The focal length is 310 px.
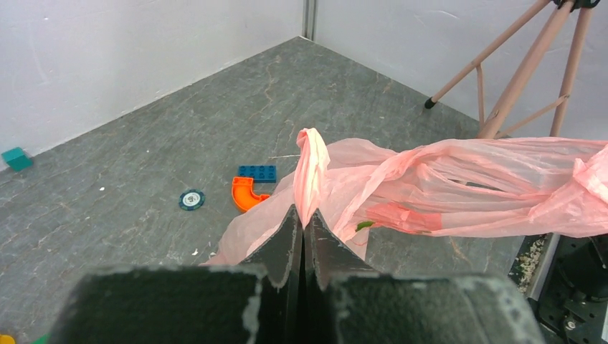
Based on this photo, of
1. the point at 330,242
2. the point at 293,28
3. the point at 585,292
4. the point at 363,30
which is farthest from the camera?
the point at 293,28

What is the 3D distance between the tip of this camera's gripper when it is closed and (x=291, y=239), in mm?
52

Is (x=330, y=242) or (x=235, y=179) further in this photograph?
(x=235, y=179)

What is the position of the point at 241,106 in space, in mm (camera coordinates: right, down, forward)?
(-142, -142, 656)

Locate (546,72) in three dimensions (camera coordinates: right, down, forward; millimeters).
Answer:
(454, -194, 588)

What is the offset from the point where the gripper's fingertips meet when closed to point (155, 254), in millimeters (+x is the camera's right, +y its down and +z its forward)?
(-211, 95, 281)

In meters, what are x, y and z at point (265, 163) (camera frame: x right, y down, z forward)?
(-0.078, -0.017, 0.554)

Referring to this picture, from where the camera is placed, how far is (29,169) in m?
0.512

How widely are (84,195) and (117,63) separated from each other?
24.7 cm

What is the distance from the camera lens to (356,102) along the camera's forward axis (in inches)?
27.17

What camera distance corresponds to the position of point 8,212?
0.458m

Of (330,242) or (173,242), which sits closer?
(330,242)

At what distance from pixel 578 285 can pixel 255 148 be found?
0.530m

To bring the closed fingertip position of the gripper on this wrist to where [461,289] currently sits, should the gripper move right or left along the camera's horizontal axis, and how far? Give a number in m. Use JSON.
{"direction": "right", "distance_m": 0.018}

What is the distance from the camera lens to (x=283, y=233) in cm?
10.4

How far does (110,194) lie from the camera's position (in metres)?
0.490

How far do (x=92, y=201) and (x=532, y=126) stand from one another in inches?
33.15

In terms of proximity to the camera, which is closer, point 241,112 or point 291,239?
point 291,239

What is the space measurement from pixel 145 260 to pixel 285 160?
269 mm

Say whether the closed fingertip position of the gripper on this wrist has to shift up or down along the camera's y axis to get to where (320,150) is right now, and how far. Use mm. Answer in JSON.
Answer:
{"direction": "up", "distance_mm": 28}

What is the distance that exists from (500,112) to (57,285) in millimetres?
648

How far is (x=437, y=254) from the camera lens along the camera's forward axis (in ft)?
1.500

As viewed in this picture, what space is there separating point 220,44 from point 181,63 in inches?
4.11

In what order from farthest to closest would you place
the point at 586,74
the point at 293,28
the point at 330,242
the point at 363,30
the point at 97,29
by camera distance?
the point at 293,28 > the point at 363,30 > the point at 586,74 > the point at 97,29 > the point at 330,242

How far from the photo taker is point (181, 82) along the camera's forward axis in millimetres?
682

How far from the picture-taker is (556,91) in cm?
59.5

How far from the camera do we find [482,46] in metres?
0.636
